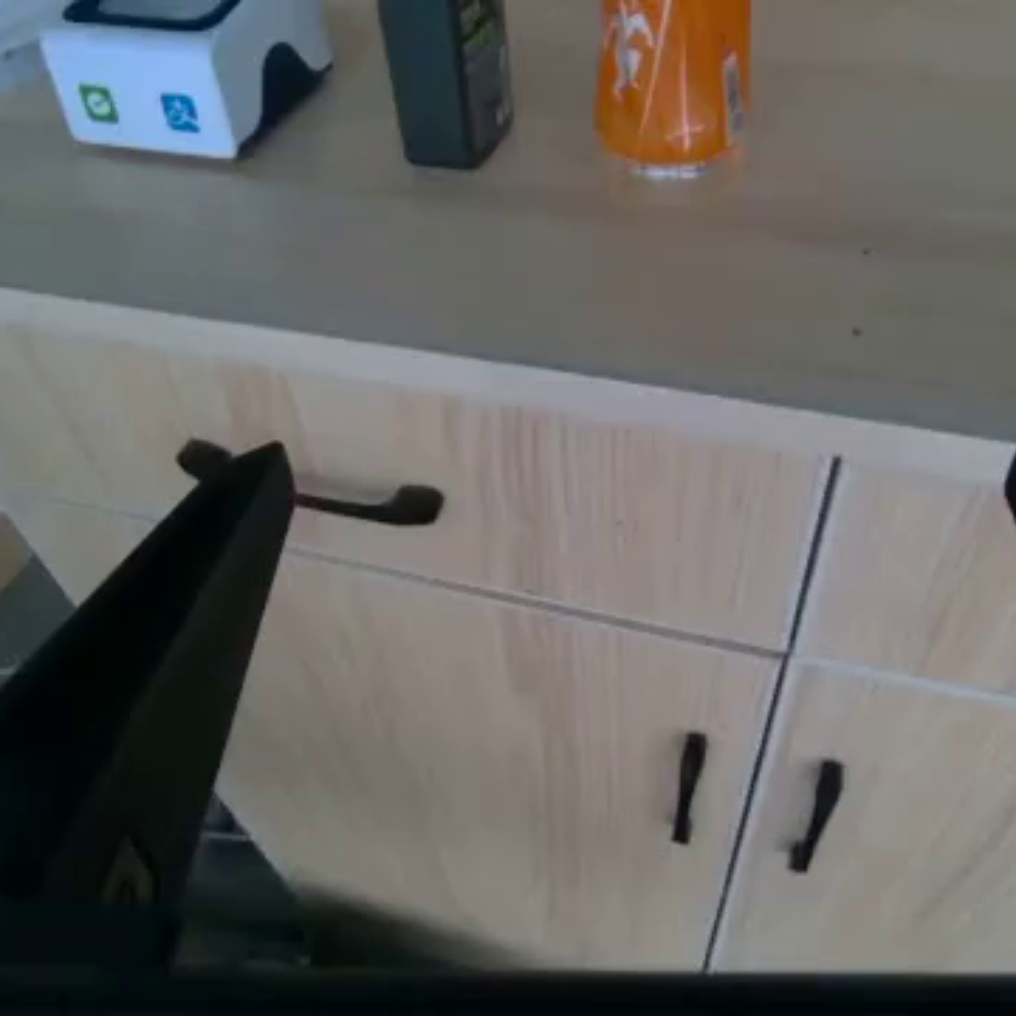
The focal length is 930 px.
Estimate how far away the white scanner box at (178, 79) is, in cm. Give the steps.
Real span ≈ 12.7 cm
Edge pixels: (55, 79), (320, 79)
Apparent span = 320 - 55 = 265 px
Depth = focal length × real span / apparent span = 930 × 12.7 / 265 = 44.6 cm
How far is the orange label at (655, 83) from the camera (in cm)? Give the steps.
Real span ≈ 6.2 cm
Edge pixels: (599, 83), (746, 83)
Apparent span = 746 - 599 = 147 px
Depth = focal length × real span / apparent span = 930 × 6.2 / 147 = 39.2 cm
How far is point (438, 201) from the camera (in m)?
0.42
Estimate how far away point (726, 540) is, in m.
0.39
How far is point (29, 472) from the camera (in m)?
0.49
